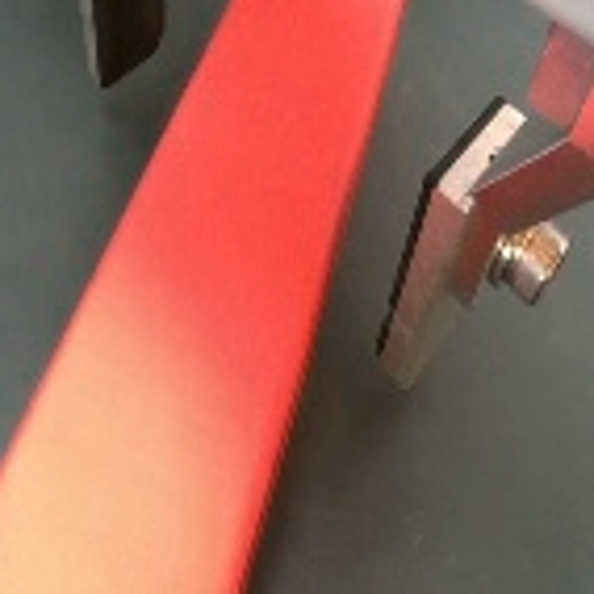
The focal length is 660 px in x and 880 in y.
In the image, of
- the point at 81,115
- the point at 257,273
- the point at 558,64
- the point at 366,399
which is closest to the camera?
the point at 558,64

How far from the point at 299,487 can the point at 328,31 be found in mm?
80

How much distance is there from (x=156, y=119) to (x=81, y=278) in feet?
0.145

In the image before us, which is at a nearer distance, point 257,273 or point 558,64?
point 558,64

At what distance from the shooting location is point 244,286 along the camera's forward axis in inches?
4.68

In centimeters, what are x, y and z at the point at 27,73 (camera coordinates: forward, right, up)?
(17.6, -7.5, 4.7)

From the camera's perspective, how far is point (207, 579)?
9.4 cm

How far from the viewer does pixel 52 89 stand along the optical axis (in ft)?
0.569

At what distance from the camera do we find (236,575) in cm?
9.6

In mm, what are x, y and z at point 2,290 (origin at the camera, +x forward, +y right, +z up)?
(141, -67, 1)

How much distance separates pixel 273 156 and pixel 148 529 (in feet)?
0.212

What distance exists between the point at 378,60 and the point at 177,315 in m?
0.071

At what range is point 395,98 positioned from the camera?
18.9 cm

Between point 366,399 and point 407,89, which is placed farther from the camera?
point 407,89

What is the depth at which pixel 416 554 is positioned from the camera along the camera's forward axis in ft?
0.417

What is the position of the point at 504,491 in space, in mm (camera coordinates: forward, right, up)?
(136, 41, -29)

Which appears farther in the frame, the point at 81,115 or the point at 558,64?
the point at 81,115

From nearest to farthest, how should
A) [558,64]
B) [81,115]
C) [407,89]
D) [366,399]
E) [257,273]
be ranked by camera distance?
[558,64] < [257,273] < [366,399] < [81,115] < [407,89]

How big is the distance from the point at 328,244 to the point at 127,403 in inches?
1.77

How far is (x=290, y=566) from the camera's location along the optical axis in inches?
4.82

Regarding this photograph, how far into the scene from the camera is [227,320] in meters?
0.115

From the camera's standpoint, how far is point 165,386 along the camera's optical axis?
0.107 metres

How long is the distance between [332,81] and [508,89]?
2.82 inches
